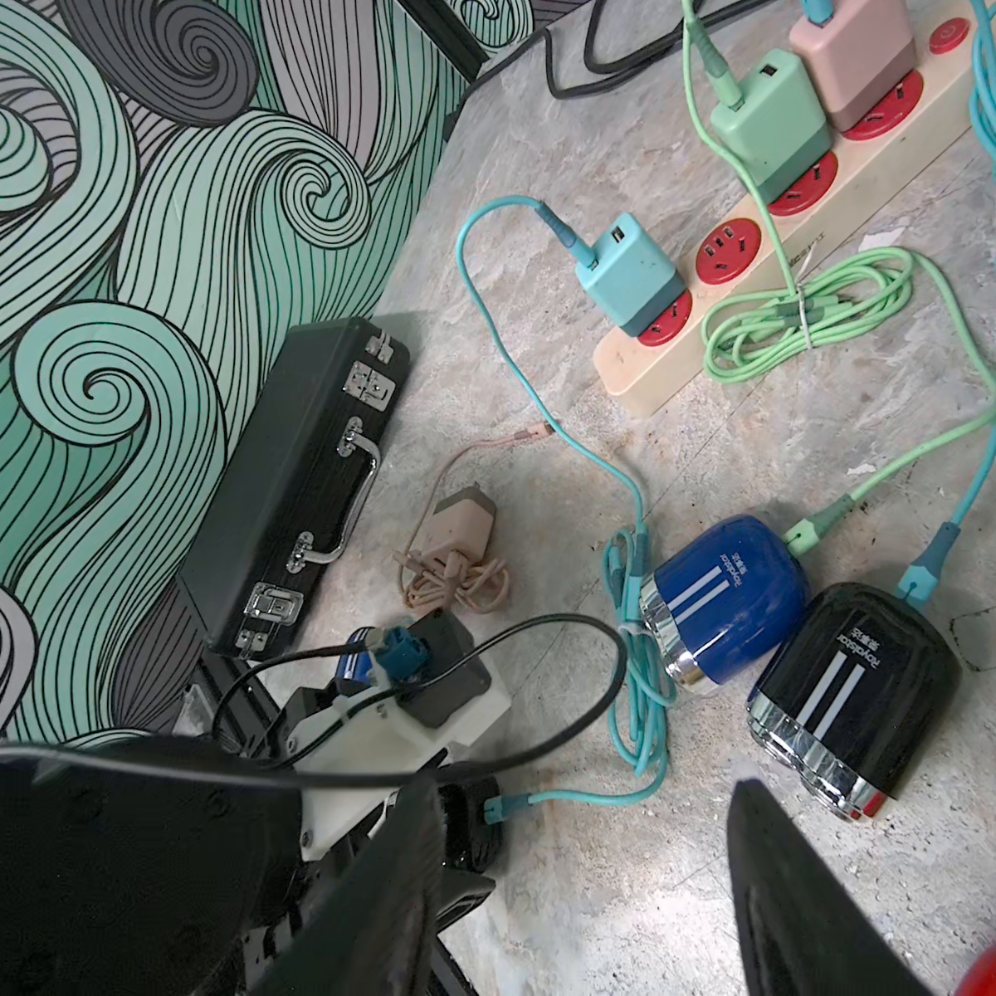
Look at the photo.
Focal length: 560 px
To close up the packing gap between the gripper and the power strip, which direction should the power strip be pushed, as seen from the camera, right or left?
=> left
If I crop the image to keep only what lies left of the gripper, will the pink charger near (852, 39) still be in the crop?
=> no
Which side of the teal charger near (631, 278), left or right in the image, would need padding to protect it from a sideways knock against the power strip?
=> right
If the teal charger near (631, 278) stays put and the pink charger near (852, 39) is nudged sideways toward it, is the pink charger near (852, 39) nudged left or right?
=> left
